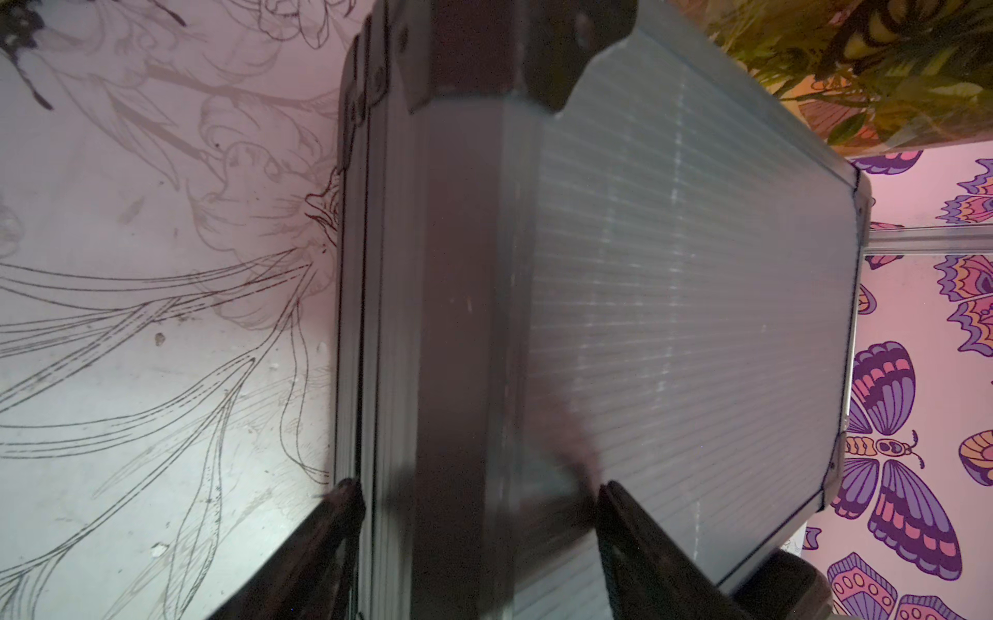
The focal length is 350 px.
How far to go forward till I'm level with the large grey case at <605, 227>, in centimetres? 2.4 centimetres in the pointing direction.
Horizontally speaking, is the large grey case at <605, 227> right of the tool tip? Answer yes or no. yes
